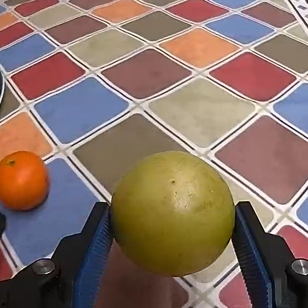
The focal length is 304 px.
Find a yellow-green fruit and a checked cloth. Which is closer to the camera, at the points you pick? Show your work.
Yellow-green fruit: at (173, 213), depth ≈ 9.5 cm
Checked cloth: at (168, 65), depth ≈ 30.6 cm
Compare the depths: 9.5 < 30.6
Closer: yellow-green fruit
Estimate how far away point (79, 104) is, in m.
0.27
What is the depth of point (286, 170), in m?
0.21
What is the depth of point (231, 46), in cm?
33.3
